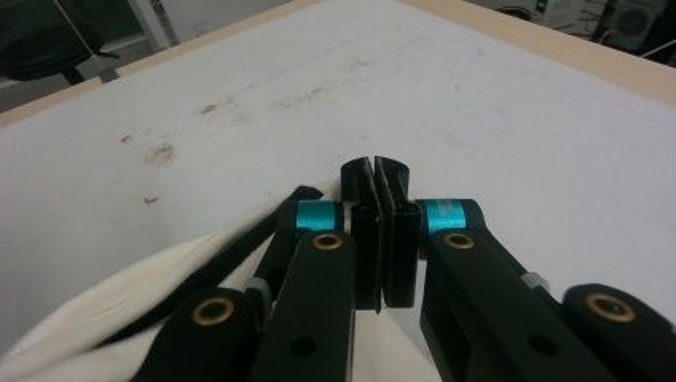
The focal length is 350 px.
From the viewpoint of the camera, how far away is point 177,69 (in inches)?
15.75

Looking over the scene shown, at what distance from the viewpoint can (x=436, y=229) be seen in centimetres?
8.5

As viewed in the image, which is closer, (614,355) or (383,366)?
(614,355)

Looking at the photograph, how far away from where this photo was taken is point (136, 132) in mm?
325

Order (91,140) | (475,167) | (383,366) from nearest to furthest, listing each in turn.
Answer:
(383,366), (475,167), (91,140)

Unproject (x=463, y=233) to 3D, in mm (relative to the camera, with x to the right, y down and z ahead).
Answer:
(28, 9, 76)

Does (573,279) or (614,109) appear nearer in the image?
(573,279)

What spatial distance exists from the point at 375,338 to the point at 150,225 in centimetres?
17.6

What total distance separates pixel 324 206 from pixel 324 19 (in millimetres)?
414

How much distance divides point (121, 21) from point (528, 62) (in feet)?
7.05

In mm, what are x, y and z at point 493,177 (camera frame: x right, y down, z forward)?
(106, -9, 234)

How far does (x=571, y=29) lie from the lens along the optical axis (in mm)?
1540

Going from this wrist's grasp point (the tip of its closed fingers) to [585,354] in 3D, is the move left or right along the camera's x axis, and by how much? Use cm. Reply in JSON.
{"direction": "right", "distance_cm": 2.5}

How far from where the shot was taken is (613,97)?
27.3 centimetres

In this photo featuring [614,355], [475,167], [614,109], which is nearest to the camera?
[614,355]

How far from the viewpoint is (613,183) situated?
0.22 m

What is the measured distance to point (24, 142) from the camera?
0.34 metres

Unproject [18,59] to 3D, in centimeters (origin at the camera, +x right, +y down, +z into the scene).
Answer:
(-106.6, -43.8, 115.2)

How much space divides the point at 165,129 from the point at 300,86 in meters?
0.13

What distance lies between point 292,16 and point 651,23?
124.5 cm

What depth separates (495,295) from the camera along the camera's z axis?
58 millimetres

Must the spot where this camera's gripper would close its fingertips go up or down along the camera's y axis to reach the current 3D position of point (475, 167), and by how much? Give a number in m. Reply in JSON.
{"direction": "up", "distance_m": 0.022}

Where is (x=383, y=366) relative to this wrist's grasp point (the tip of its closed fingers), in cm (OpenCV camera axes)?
(1.3, 7.7, 5.1)

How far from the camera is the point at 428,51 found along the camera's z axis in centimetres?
35.5

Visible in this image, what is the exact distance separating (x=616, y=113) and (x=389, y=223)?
0.27 m

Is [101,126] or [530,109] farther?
[101,126]

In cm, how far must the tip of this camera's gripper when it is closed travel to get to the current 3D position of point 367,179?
1.5
